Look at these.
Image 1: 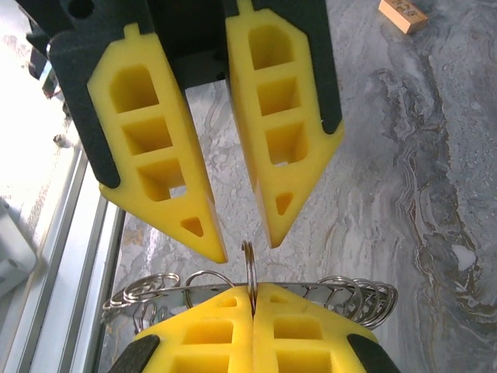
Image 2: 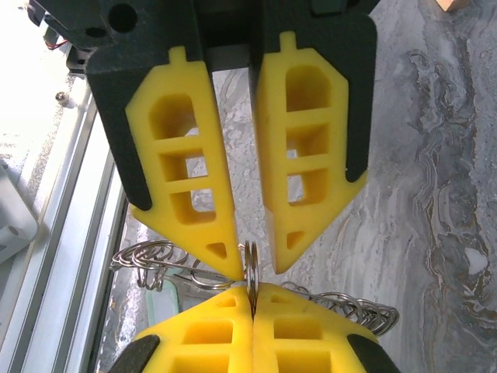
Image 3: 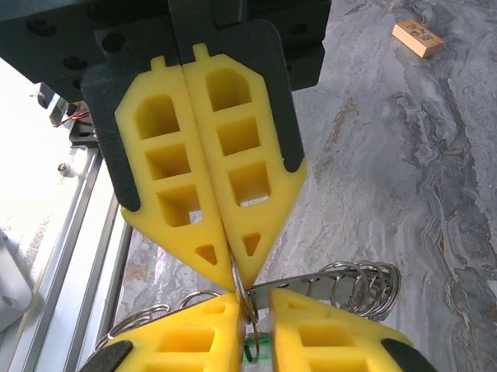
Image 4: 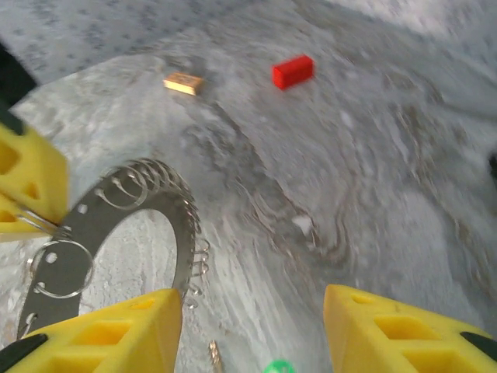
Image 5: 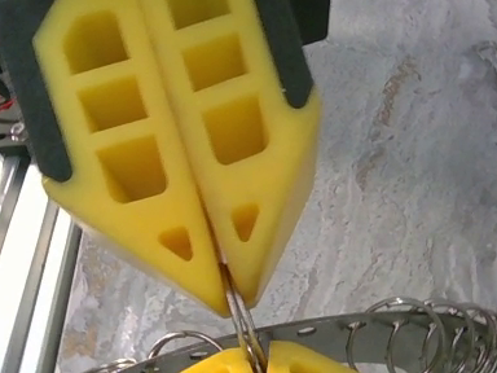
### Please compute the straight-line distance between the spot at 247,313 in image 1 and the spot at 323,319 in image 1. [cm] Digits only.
1.8

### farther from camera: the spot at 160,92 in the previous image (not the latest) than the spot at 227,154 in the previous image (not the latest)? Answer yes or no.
Yes.

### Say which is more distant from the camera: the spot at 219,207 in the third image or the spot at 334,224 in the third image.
spot at 334,224 in the third image

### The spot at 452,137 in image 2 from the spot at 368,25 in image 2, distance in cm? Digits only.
28.0

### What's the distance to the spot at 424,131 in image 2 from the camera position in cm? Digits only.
29.2

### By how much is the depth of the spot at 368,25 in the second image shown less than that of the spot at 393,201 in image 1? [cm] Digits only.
21.0

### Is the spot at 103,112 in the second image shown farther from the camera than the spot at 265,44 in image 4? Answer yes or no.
No.

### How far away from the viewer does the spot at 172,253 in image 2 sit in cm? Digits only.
24.1

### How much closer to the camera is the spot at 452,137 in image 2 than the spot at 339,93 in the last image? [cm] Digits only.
5.4

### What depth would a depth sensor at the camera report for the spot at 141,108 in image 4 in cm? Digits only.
47.5

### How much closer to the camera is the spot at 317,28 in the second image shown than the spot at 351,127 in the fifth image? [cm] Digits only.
25.9

